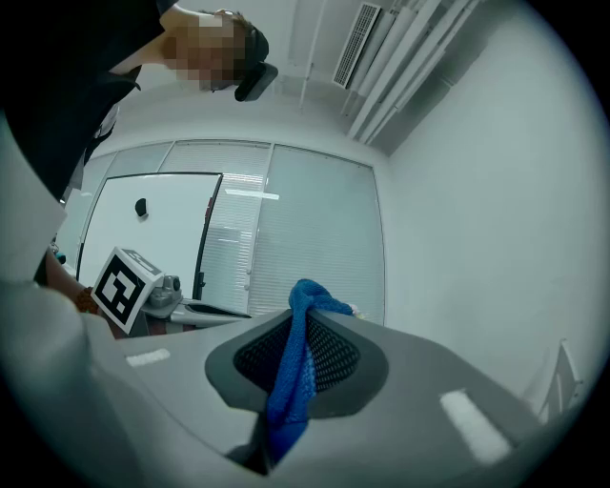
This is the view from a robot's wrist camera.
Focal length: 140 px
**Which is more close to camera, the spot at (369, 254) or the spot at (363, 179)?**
the spot at (369, 254)

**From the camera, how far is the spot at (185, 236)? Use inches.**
23.3 inches

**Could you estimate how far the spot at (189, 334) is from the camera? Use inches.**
2.0 inches

